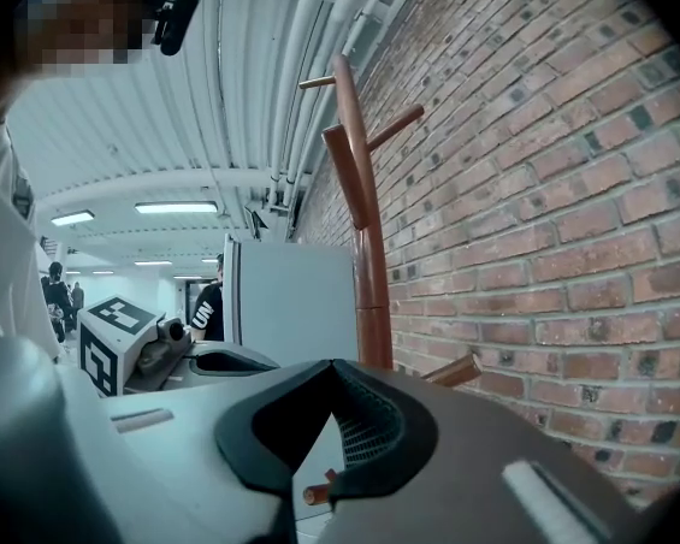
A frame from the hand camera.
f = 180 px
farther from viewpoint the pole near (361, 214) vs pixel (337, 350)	Pixel (337, 350).
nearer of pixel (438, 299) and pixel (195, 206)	Pixel (438, 299).
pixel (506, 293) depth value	292 millimeters.
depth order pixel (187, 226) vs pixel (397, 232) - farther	Pixel (187, 226).
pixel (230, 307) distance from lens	597 millimeters.
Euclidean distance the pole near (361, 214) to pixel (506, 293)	357 millimeters.
